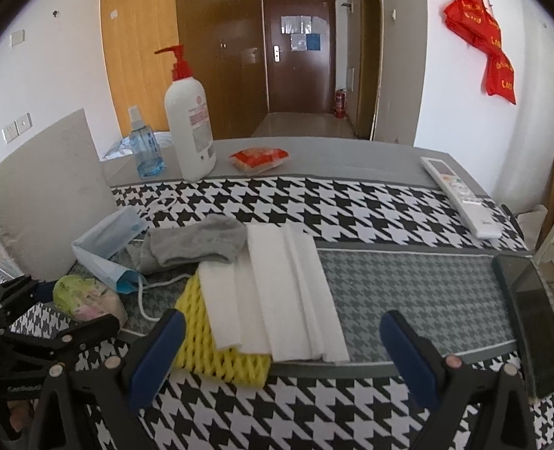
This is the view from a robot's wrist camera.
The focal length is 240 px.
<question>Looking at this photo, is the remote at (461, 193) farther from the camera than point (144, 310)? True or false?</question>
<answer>true</answer>
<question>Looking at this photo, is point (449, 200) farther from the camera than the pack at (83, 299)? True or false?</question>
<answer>true</answer>
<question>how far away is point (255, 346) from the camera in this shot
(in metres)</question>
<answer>0.126 metres</answer>
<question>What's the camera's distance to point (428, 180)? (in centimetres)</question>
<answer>30.4 centimetres</answer>
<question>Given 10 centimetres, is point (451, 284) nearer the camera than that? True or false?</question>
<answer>false</answer>
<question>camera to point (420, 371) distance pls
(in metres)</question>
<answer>0.061 metres</answer>
